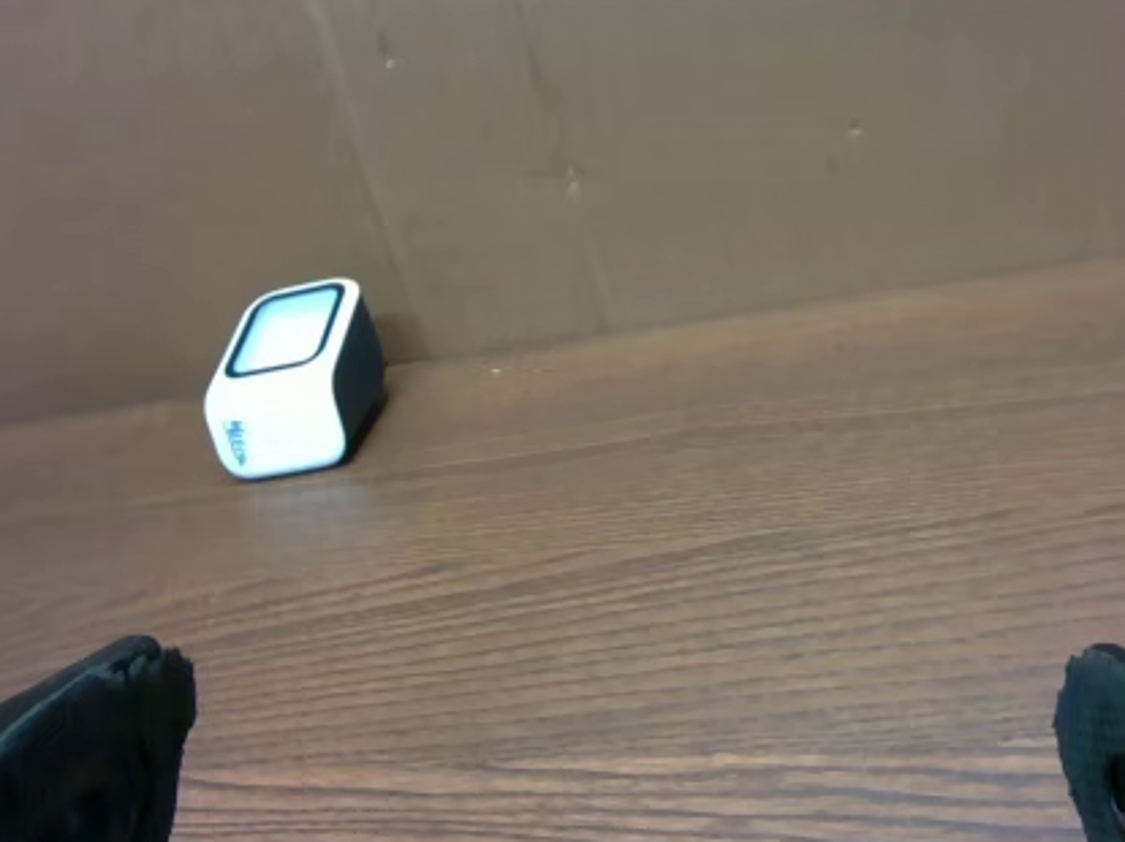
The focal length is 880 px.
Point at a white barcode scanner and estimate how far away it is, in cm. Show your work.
Location: (297, 389)
Edges: (207, 397), (381, 362)
Size in pixels = √((381 − 207)² + (397 − 362)²) = 177 px
True size ≈ 11.3 cm
Distance = focal length × true size / size in pixels = 880 × 11.3 / 177 = 56.2 cm
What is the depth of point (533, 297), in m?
0.66
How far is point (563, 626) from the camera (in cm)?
38.3
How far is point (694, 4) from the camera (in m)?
0.55
